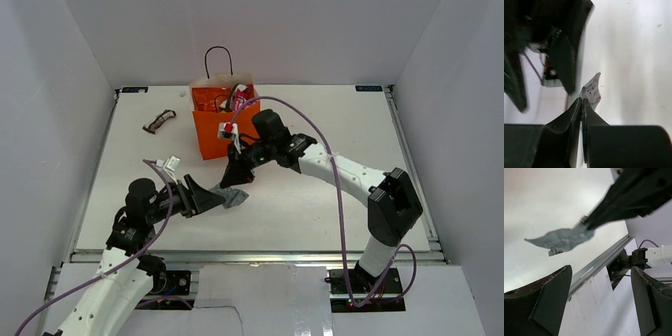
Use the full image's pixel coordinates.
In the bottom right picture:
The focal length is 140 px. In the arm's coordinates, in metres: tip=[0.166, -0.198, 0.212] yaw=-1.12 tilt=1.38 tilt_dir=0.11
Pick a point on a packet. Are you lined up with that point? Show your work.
Packet: pixel (561, 240)
Going straight down, the gripper lands at: (507, 278)
Offset right in the picture: about -0.020 m, ignoring height (the point only appears right of the landing spot because of the viewpoint)
Offset up in the picture: about 0.035 m
Picture right, in the arm's axes = (cos(yaw), sin(yaw)) = (cos(-1.12), sin(-1.12)) = (0.436, -0.900)
Picture up, in the arm's axes = (-sin(yaw), cos(yaw)) = (0.900, 0.436)
Move = offset right * picture right + offset up * picture up = -0.020 * (0.436, -0.900) + 0.035 * (0.900, 0.436) = (0.023, 0.033) m
Target = tip + move = (0.166, -0.198) + (0.023, 0.033) = (0.189, -0.165) m
Length of the move = sqrt(0.023^2 + 0.033^2) = 0.040 m
Lined up (within 0.02 m)? 0.040 >= 0.02, so no
